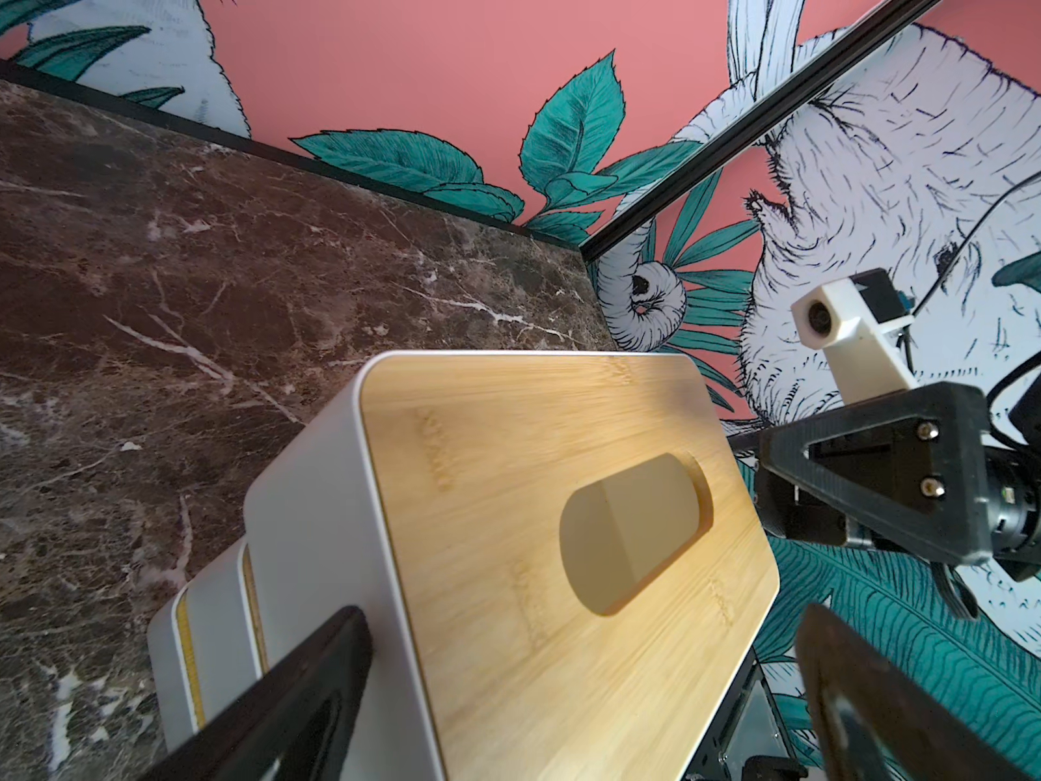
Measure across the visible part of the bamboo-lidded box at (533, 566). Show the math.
Real span ~ 22.9 cm
Endpoints: (252, 566), (775, 566)
Span in the image = 775 - 252 = 523 px
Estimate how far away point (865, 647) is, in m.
0.077
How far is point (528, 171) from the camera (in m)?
0.640
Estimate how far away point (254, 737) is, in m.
0.064
